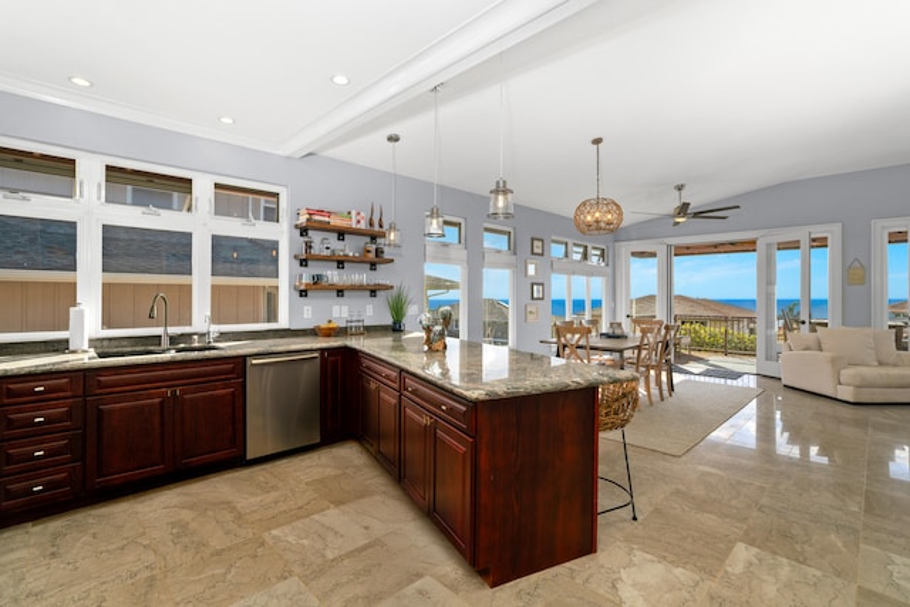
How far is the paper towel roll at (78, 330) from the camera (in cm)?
284.0
